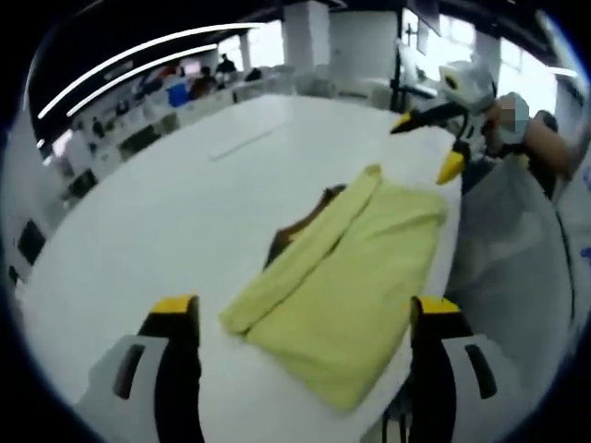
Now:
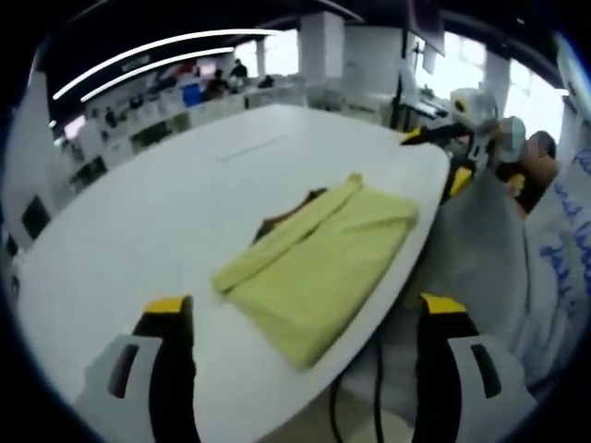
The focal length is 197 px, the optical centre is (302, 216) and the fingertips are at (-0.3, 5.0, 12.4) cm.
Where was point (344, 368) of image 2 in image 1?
[389, 404]
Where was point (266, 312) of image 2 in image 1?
[294, 353]
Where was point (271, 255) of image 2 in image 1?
[295, 277]
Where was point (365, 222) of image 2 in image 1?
[395, 224]
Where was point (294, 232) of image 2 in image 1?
[316, 244]
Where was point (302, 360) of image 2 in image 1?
[345, 404]
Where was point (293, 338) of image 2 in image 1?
[331, 381]
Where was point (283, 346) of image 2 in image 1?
[320, 391]
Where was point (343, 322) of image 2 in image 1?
[387, 354]
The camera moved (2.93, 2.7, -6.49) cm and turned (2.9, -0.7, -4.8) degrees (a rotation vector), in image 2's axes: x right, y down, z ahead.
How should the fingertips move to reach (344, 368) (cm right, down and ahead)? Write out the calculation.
Match in image 1: (389, 404)
Lens distortion: too large to triangulate
Estimated depth ≈ 17.4 cm
Right of the camera ≈ 4.9 cm
Down from the camera ≈ 17.8 cm
Offset = (right, down, depth) − fingertips = (4.9, 17.8, 17.4) − (-0.3, 5.0, 12.4) = (5.2, 12.8, 5.0) cm
Between the fingers? no
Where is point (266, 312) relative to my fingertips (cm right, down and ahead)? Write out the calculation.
Match in image 1: (294, 353)
Lens distortion: too large to triangulate
Estimated depth ≈ 22.0 cm
Right of the camera ≈ -4.5 cm
Down from the camera ≈ 11.9 cm
Offset = (right, down, depth) − fingertips = (-4.5, 11.9, 22.0) − (-0.3, 5.0, 12.4) = (-4.2, 6.9, 9.6) cm
Between the fingers? no
